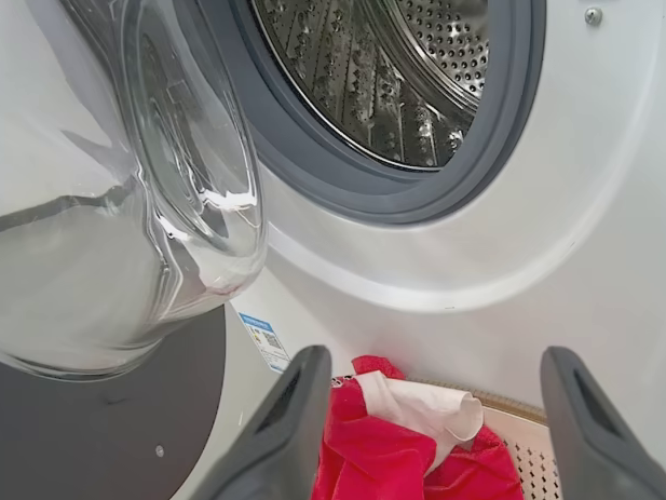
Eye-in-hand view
Question: Depth estimate for point <437, 9>, please. Answer in a sentence.
Answer: The distance from the camera to point <437, 9> is 25.9 in.

Question: Is the camera closer to point <620, 320> than to point <483, 447>? Reply YES or NO.
Answer: YES

Question: How far is point <524, 361> away from point <334, 36>? Answer in a sentence.
Answer: Point <524, 361> and point <334, 36> sit about 18.0 in from each other.

Question: Please estimate how far point <256, 57> lies from point <620, 320>. Answer in a sentence.
Answer: The vector from point <256, 57> to point <620, 320> has a length of 15.8 in.

Question: how far away is point <437, 9> from point <483, 447>
Answer in a sentence.
Answer: The actual distance between point <483, 447> and point <437, 9> is close to 20.5 in.

Question: What is the depth value of point <524, 361>? Answer in a sentence.
Answer: In camera coordinates, point <524, 361> has a depth of 16.3 in.

